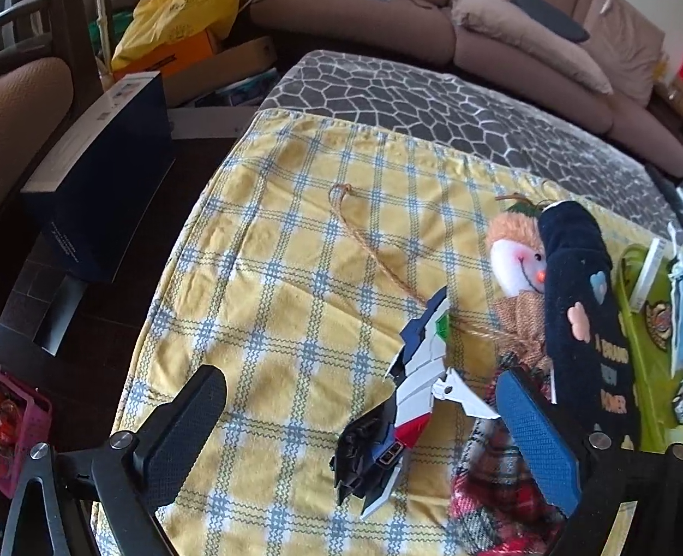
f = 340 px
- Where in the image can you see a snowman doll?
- (x=514, y=271)
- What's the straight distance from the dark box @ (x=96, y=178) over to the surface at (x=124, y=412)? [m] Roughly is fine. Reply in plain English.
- Straight line: 0.55 m.
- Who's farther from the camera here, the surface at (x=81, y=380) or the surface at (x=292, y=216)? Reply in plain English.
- Looks like the surface at (x=81, y=380).
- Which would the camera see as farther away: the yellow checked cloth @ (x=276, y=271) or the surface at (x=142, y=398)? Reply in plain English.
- The yellow checked cloth @ (x=276, y=271) is further away.
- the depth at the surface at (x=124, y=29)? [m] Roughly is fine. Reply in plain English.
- Depth: 0.63 m.
